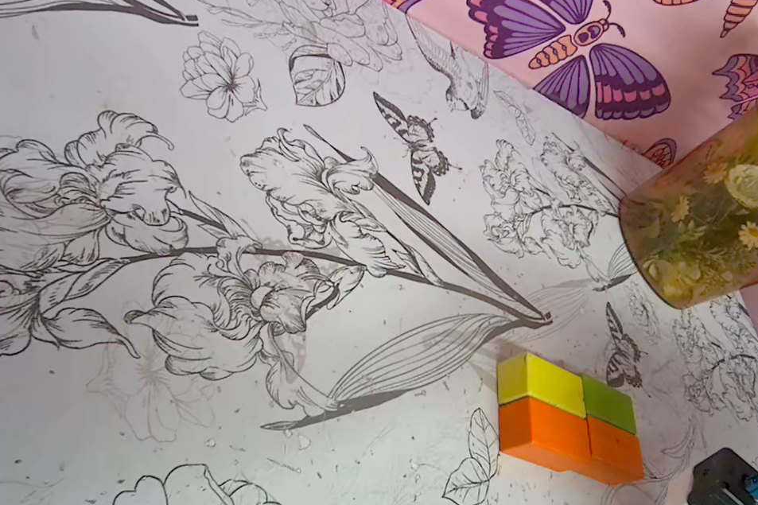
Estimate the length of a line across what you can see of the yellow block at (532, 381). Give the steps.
Actual size: about 6.4 cm
Endpoints: (498, 376), (582, 390)
Apparent size = sqrt((582 - 498)^2 + (390 - 376)^2) = 85 px
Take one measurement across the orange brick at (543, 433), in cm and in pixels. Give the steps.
Actual size: about 6.6 cm
Endpoints: (499, 419), (589, 449)
Apparent size = sqrt((589 - 499)^2 + (449 - 419)^2) = 95 px
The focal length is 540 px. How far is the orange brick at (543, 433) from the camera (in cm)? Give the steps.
Depth = focal length * actual size / apparent size = 540 * 6.6 / 95 = 37.5 cm
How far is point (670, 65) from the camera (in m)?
0.669
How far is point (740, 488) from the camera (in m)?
0.287
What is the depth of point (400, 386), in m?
0.332
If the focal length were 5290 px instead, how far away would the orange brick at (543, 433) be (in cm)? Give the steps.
Depth = focal length * actual size / apparent size = 5290 * 6.6 / 95 = 367.5 cm
